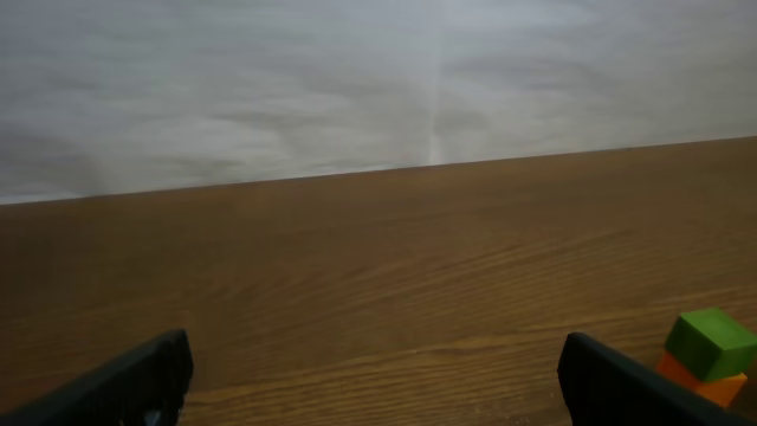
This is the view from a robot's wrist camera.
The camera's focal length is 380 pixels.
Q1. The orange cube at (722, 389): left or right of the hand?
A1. right

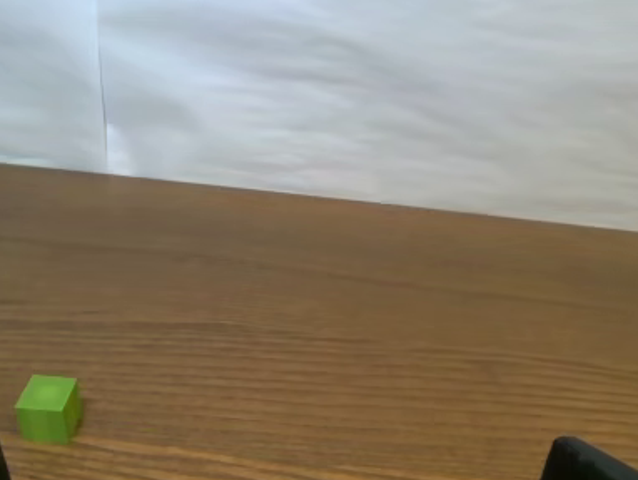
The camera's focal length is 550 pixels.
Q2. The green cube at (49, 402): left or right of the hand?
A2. left

